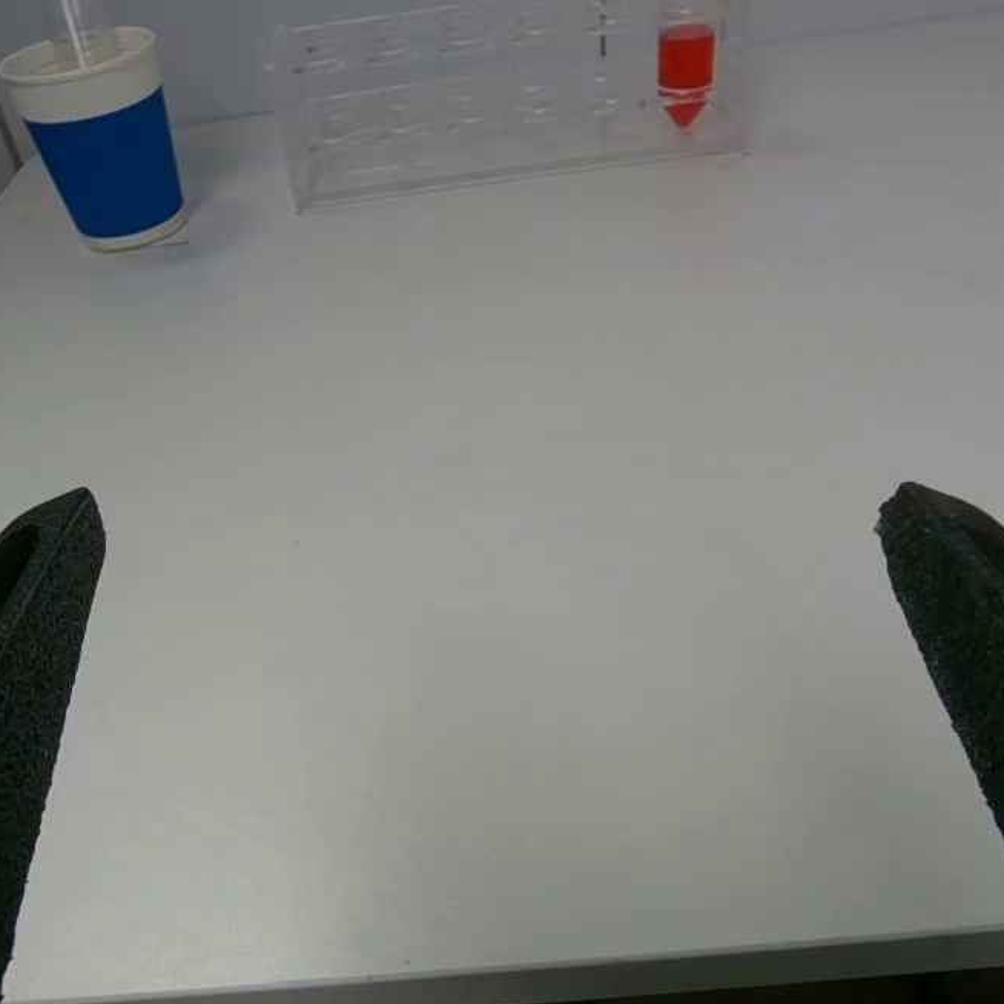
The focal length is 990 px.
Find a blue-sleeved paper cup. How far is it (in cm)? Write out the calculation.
Location: (89, 109)
Edge pixels: (79, 68), (115, 249)
Size in the image = √((115 - 79)² + (249 - 68)²) = 185 px
True size ≈ 9.0 cm
Distance = focal length · true size / size in the image = 990 · 9.0 / 185 = 48.2 cm
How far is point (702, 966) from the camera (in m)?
0.214
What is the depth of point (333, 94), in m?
0.598
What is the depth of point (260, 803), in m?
0.256
